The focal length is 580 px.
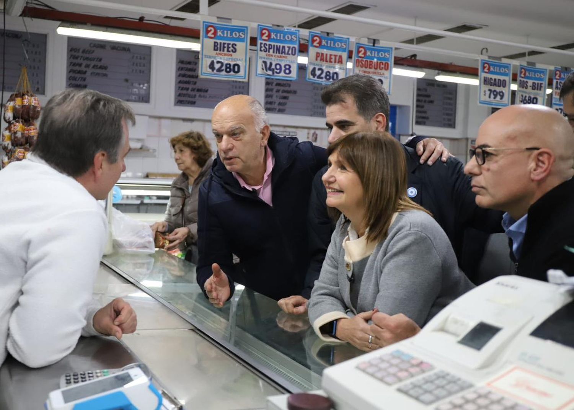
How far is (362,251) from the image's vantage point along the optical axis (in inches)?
78.2

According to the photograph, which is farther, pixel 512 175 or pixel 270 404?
pixel 512 175

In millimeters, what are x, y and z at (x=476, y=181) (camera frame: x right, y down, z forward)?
(579, -71, 1769)

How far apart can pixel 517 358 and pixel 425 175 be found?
5.77 ft

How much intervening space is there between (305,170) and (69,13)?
245 inches

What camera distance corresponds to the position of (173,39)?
7.31 meters

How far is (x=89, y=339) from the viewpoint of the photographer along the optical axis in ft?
6.02

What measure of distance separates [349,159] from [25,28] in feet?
25.9

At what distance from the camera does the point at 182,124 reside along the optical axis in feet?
31.9

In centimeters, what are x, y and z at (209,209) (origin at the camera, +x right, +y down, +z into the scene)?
(-41, 3, 306)

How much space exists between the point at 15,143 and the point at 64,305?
172 inches

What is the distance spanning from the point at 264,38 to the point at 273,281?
4.96 meters

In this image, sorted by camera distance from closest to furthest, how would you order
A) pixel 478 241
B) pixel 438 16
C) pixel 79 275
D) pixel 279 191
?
pixel 79 275, pixel 478 241, pixel 279 191, pixel 438 16

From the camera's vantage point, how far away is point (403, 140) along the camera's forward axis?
1216 centimetres

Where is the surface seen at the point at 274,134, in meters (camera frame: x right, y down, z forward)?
(-0.07, -0.38, 3.17)

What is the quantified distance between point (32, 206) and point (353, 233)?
3.54 ft

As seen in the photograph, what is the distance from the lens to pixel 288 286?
123 inches

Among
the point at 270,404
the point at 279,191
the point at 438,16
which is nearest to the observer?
the point at 270,404

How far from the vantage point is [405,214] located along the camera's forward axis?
1.95 m

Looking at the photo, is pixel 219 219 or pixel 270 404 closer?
pixel 270 404

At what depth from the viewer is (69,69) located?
870 centimetres

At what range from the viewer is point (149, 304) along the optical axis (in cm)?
237

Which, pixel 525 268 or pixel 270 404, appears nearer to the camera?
pixel 270 404
